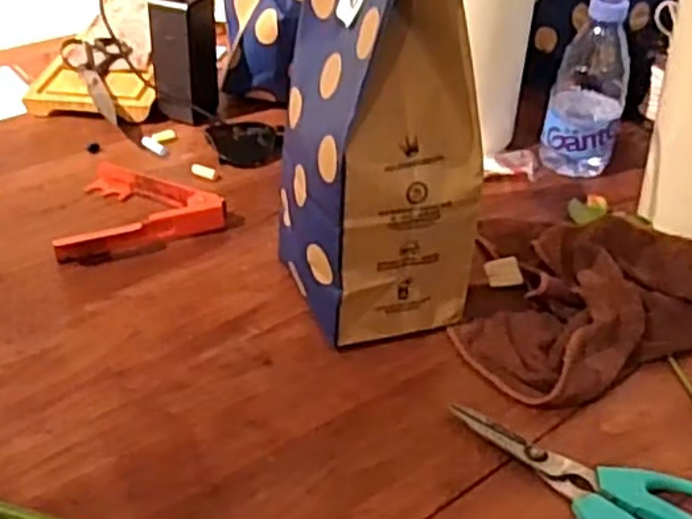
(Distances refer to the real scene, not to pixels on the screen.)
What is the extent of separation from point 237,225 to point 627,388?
326 mm

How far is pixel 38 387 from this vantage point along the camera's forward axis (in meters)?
0.50

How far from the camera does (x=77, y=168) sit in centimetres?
71.5

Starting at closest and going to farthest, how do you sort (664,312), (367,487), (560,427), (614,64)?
1. (367,487)
2. (560,427)
3. (664,312)
4. (614,64)

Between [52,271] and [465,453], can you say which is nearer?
[465,453]

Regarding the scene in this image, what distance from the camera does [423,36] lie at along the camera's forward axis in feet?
1.51

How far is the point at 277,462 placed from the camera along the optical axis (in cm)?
46.3

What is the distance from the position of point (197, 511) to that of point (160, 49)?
484 millimetres

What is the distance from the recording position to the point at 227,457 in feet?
1.52

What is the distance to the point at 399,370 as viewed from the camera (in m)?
0.53

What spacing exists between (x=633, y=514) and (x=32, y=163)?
1.888 feet

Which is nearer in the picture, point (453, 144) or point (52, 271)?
point (453, 144)

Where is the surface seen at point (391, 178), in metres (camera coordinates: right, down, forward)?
(0.027, -0.049, 0.477)

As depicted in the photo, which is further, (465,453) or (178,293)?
(178,293)

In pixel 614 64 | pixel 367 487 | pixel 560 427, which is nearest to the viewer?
pixel 367 487

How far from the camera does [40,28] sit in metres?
1.40

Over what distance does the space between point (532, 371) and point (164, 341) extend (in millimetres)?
249

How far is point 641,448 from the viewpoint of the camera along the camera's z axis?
1.636 feet

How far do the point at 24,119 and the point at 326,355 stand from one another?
0.45m

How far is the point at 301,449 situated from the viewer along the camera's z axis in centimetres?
47.3

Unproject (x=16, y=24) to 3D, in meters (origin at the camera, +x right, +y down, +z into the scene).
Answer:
(-0.604, -0.431, 1.379)

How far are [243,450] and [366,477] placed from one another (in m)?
0.07

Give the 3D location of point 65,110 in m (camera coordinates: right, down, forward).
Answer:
(-0.293, -0.155, 0.791)
